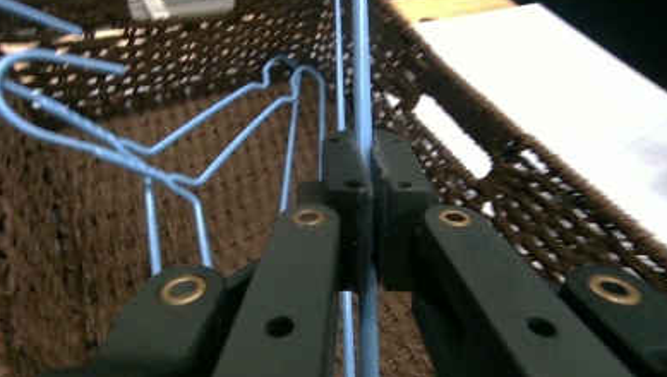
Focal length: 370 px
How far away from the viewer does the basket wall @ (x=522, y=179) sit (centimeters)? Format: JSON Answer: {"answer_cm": 23.2}
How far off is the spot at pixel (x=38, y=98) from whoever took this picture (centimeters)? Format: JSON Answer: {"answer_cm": 26.1}
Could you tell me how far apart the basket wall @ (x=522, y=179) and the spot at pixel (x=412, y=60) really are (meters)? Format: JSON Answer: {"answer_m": 0.116}
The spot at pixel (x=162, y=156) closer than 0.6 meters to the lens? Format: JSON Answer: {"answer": true}
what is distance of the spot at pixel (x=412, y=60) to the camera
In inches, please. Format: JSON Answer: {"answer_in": 10.9}
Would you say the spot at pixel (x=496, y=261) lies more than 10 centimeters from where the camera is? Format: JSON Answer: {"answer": false}
